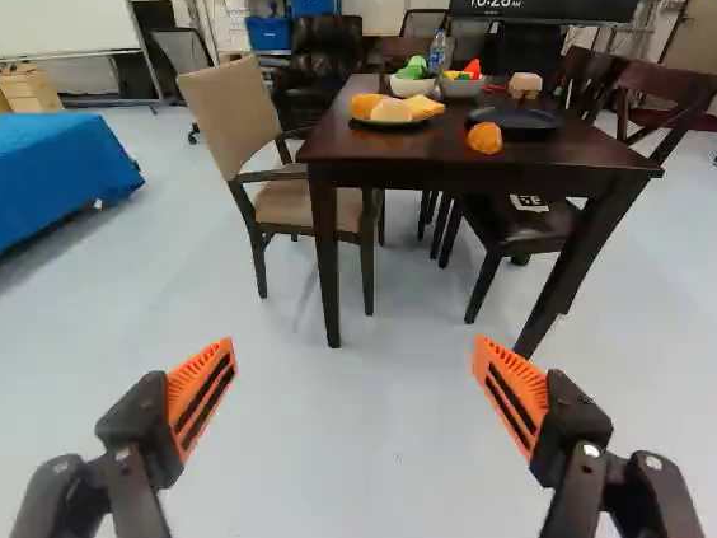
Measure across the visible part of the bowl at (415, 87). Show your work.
Physical size ≈ 14.7 cm
Opposite edges: (391, 85), (434, 89)
Size in pixels = √((434 − 391)² + (89 − 85)²) = 43 px
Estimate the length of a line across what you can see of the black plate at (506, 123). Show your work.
Physical size ≈ 25.3 cm
Opposite edges: (467, 121), (561, 126)
Size in pixels = √((561 − 467)² + (126 − 121)²) = 94 px
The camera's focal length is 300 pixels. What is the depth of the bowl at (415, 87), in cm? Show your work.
Depth = focal length × physical size / size in pixels = 300 × 14.7 / 43 = 102.6 cm
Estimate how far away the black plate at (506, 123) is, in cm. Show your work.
Depth = focal length × physical size / size in pixels = 300 × 25.3 / 94 = 80.7 cm
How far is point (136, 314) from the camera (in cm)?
130.1
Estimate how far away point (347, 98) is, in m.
1.085
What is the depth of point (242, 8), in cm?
310.9
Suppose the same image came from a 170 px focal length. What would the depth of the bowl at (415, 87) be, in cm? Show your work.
Depth = focal length × physical size / size in pixels = 170 × 14.7 / 43 = 58.1 cm
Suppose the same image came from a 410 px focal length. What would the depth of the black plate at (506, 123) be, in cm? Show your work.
Depth = focal length × physical size / size in pixels = 410 × 25.3 / 94 = 110.4 cm
